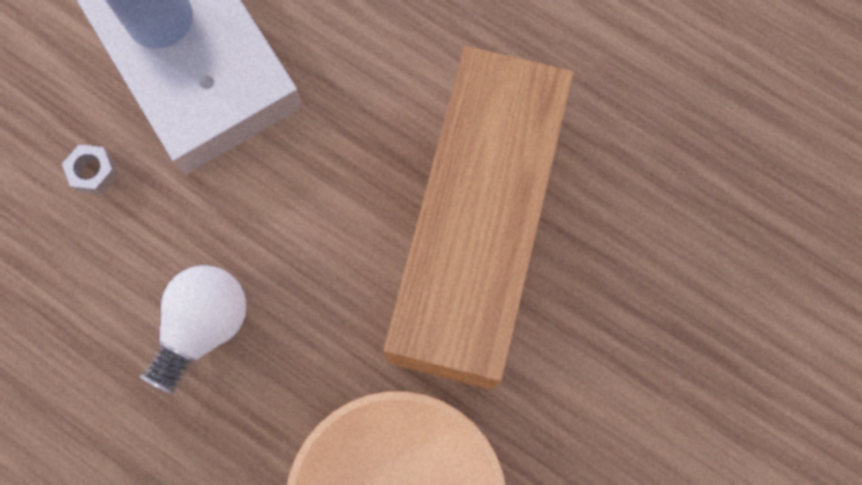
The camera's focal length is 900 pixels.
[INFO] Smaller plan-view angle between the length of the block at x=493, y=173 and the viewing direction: 13 degrees
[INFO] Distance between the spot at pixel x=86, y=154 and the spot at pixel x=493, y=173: 18.6 centimeters
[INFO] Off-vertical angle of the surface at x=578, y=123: 90 degrees
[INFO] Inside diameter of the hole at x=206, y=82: 0.7 centimeters
